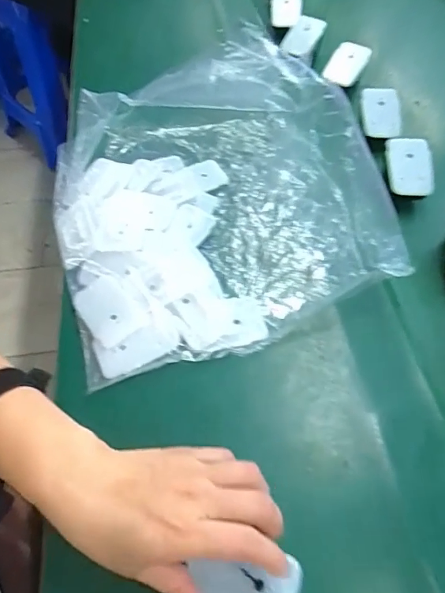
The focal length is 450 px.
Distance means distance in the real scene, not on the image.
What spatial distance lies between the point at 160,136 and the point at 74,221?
17.1 centimetres

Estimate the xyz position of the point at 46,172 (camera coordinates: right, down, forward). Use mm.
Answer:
(-583, -409, 1472)

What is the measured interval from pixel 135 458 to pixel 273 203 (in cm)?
29.2

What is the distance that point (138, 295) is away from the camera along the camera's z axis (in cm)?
39.8

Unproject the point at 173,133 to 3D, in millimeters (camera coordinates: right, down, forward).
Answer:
(-59, -196, 538)

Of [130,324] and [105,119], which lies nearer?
[130,324]

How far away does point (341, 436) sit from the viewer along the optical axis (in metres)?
0.343

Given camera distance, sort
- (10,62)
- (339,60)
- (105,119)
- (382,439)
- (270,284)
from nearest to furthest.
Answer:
(382,439), (270,284), (105,119), (339,60), (10,62)

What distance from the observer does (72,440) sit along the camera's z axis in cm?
28.6

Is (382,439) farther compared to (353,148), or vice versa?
(353,148)

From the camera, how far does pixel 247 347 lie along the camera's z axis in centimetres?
38.2

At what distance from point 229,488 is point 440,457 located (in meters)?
0.170

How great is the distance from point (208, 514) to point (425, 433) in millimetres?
187

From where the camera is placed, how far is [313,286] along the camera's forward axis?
1.371 ft

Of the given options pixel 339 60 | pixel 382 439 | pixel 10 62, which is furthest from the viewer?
pixel 10 62

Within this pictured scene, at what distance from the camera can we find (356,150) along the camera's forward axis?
1.259 ft

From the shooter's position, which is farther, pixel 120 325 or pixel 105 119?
pixel 105 119

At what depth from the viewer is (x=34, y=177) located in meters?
1.456

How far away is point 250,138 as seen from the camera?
1.751 feet

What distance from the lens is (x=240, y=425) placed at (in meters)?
0.358

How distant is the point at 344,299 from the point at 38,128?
1.376 m

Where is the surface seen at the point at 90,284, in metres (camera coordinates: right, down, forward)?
(-0.122, -0.011, 0.413)

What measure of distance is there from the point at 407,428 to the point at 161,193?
12.46 inches
